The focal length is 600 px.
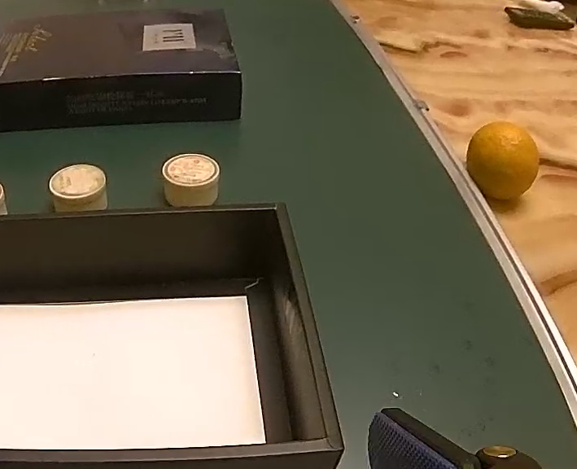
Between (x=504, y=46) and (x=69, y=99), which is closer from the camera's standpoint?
(x=69, y=99)

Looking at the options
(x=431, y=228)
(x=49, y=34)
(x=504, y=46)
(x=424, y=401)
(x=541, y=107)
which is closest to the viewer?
(x=424, y=401)

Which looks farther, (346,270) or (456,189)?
(456,189)

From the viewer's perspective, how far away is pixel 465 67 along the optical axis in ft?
2.394

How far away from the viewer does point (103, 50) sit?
0.526 meters

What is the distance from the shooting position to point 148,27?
0.574 metres

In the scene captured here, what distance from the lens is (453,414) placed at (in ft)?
1.075

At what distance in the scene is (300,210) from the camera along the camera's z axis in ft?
1.476

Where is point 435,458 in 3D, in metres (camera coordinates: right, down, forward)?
(0.027, 0.039, 0.101)

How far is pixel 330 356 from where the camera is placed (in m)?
0.351

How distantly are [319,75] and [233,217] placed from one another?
0.323 m

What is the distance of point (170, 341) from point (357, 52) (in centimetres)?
46.6

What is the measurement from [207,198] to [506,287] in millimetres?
224

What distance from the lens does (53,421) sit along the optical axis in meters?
0.291

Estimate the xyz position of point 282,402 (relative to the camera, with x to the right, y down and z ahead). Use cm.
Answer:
(-0.2, 9.0, 31.8)

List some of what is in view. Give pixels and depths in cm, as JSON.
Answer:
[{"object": "dark box", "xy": [89, 67], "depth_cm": 49.9}]

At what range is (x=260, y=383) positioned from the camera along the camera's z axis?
32.6cm

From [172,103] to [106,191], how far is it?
0.377 ft
